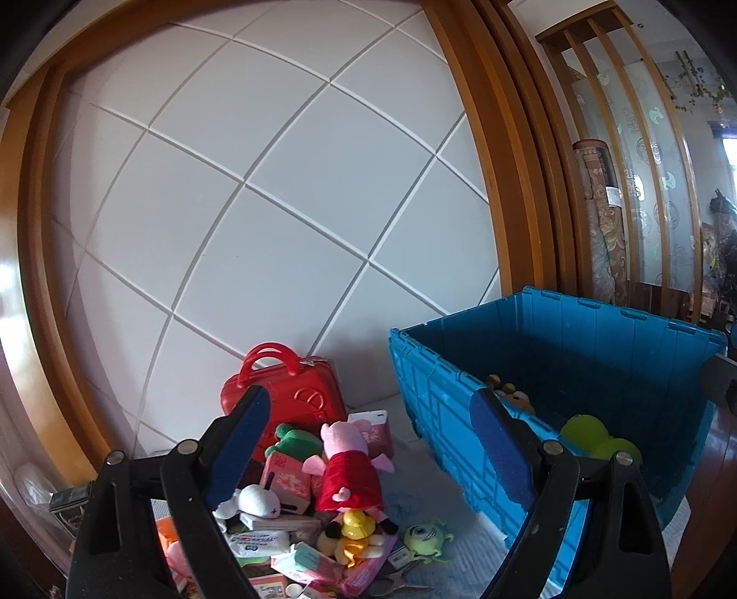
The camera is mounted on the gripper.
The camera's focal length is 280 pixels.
Question: From where this photo was taken, how far away is point (289, 287)?
Options: 38.7 centimeters | 76.0 centimeters
Answer: 76.0 centimeters

Question: Point (384, 314) and point (392, 230): distance?
Options: 5.2 centimeters | 25.2 centimeters | 14.9 centimeters | 8.8 centimeters
Answer: 25.2 centimeters

Question: Who's closer to the camera, point (495, 352) or point (384, 314)?
Options: point (384, 314) | point (495, 352)
Answer: point (495, 352)

Question: i need the depth for point (320, 214)
Options: 43.1 centimeters | 74.4 centimeters | 24.9 centimeters
Answer: 74.4 centimeters

Question: Give me the depth of point (392, 230).
Options: 80.8 centimeters | 383.1 centimeters | 834.5 centimeters | 175.9 centimeters
Answer: 80.8 centimeters

